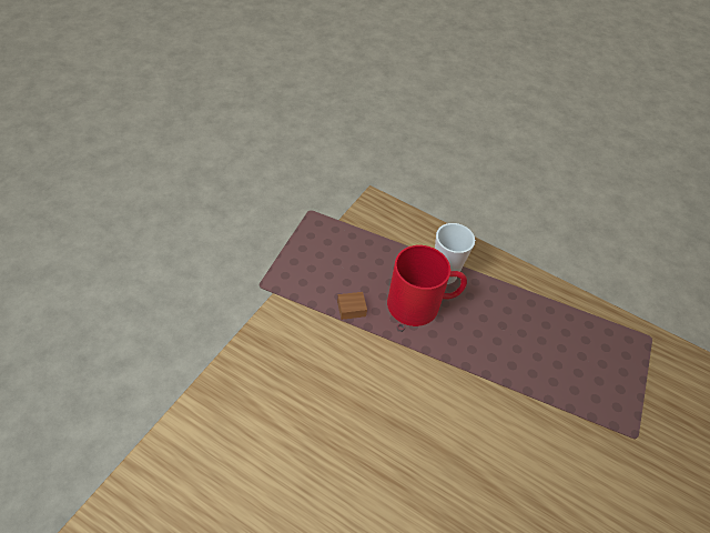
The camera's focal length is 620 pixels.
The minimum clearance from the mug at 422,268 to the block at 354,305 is 0.041m.
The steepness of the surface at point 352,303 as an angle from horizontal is 0 degrees.
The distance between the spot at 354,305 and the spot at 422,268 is 0.134m.
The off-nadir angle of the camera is 38 degrees.
